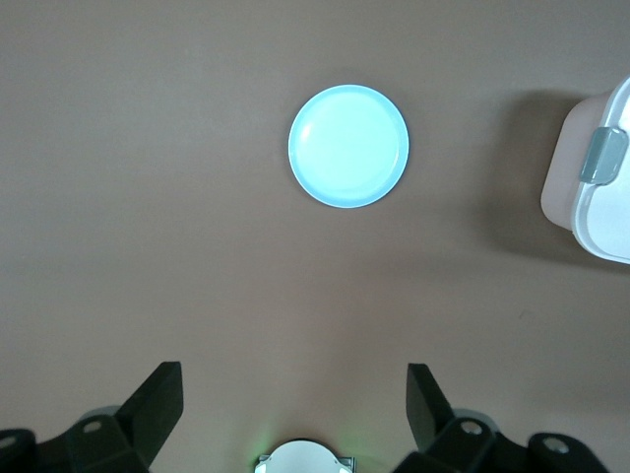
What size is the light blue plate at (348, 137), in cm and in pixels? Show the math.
Real span ~ 18.5 cm
Edges: (348, 85), (348, 207)
Apparent span = 207 - 85 = 122 px
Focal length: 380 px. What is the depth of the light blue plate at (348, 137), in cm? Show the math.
Distance from the camera = focal length * real span / apparent span = 380 * 18.5 / 122 = 57.6 cm
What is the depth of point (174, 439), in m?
0.745
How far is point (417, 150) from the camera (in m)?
0.601
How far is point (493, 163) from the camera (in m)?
0.600
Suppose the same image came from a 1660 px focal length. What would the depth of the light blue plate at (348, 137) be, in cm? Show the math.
Distance from the camera = focal length * real span / apparent span = 1660 * 18.5 / 122 = 251.7 cm
